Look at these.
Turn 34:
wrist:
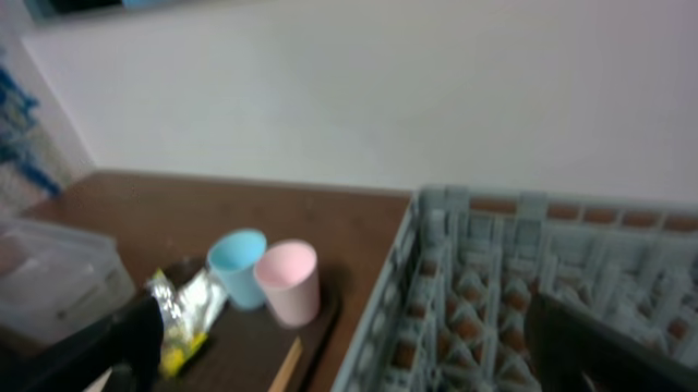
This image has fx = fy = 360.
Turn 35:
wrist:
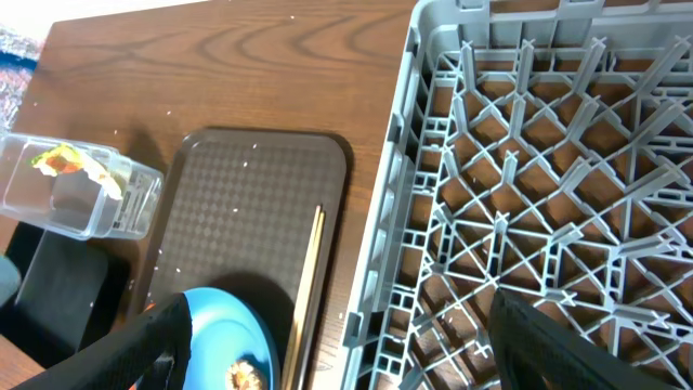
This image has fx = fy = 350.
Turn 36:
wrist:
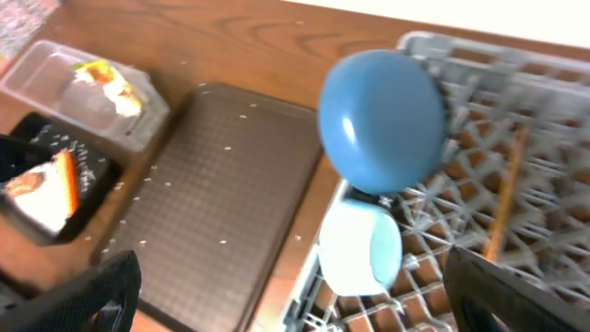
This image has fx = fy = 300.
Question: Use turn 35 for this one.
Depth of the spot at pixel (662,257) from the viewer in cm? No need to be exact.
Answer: 30

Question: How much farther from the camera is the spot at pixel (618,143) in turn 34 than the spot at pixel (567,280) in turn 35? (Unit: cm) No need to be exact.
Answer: 17

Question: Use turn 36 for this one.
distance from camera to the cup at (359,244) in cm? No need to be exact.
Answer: 32

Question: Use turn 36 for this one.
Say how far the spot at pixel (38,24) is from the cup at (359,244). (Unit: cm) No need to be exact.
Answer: 103

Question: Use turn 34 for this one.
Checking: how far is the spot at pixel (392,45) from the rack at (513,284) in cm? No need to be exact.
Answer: 38

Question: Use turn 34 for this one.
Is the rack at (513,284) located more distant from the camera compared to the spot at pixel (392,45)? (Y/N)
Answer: N

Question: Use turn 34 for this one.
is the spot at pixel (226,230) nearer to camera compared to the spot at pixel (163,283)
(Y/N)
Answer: N

